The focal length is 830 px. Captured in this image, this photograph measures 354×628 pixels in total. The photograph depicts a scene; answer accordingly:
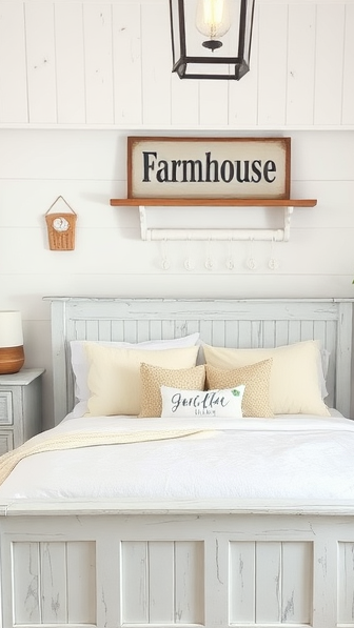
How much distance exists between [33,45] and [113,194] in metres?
0.83

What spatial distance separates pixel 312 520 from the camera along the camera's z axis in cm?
248

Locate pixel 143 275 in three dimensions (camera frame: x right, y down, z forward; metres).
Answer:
(-0.18, -0.21, 4.50)

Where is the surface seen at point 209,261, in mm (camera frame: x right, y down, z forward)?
(174, -281, 4473)

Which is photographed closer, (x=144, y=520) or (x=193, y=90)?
(x=144, y=520)

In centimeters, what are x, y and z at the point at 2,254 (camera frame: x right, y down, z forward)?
(-94, -32, 454)

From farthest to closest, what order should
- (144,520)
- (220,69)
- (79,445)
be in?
1. (220,69)
2. (79,445)
3. (144,520)

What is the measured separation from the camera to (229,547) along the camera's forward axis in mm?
2506

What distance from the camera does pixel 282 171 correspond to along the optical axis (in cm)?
441

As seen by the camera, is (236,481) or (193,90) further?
(193,90)

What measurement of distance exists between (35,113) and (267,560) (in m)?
2.71

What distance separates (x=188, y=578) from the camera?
2.53m

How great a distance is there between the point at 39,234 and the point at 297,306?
4.72 feet

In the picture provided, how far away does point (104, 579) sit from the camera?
2504 millimetres

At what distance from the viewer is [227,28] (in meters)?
2.04

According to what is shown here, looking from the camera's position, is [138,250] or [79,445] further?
[138,250]

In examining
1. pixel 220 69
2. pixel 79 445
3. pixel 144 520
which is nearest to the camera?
pixel 144 520

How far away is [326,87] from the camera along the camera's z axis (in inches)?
168

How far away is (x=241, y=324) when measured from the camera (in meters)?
4.34

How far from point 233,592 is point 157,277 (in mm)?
2274

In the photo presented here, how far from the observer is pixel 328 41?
4.25 meters

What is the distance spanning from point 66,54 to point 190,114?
68cm

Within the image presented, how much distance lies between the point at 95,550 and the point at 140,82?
2.59 m
